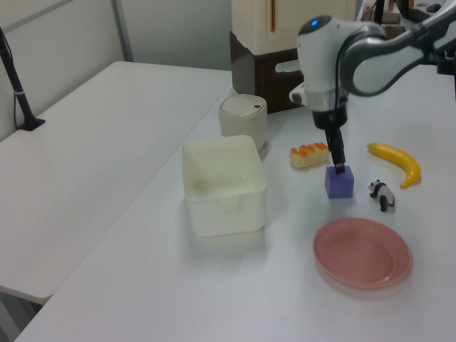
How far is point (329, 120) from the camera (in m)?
0.949
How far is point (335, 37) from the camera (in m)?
0.849
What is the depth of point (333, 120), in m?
0.947
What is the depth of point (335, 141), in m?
0.947
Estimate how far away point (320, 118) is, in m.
0.955
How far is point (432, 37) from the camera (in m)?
0.743
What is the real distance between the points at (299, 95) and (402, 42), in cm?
26.5
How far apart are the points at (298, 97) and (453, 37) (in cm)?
33.2
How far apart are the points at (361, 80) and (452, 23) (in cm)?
16.9
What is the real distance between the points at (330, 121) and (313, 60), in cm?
15.2
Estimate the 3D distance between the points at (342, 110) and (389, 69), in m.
0.184
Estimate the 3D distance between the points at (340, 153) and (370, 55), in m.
0.253
